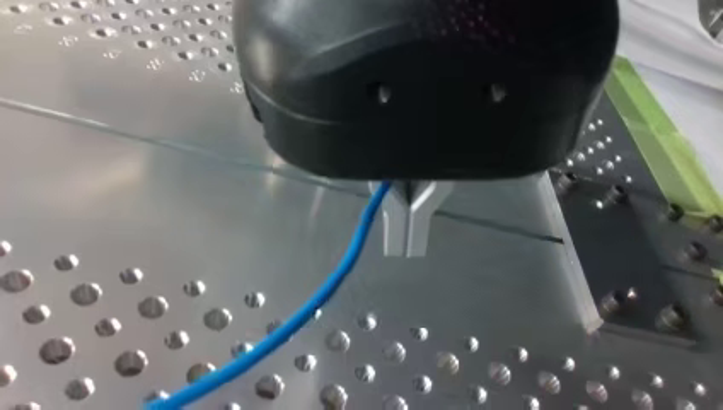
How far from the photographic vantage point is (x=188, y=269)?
17.8 cm

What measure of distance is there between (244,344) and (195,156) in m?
0.090

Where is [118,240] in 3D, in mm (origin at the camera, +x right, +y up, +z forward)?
(-85, -6, 177)

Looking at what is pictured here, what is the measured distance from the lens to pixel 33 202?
0.178m

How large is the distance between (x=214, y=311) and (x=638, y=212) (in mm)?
237

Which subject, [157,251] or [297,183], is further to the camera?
[297,183]

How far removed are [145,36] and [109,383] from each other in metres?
0.190

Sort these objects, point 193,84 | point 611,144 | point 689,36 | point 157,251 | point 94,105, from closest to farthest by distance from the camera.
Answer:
1. point 157,251
2. point 94,105
3. point 193,84
4. point 611,144
5. point 689,36

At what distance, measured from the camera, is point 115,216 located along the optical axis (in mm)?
184

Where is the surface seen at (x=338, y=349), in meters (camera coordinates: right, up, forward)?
(-0.010, -0.043, 0.173)

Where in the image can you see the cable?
(341, 272)

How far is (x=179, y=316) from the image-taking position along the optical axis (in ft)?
0.540

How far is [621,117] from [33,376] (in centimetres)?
37.7

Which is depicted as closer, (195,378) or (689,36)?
(195,378)

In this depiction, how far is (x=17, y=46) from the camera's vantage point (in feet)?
0.758

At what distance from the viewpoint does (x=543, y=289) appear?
0.223m

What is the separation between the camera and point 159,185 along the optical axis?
0.656ft

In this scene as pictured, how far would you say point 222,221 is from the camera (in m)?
0.196
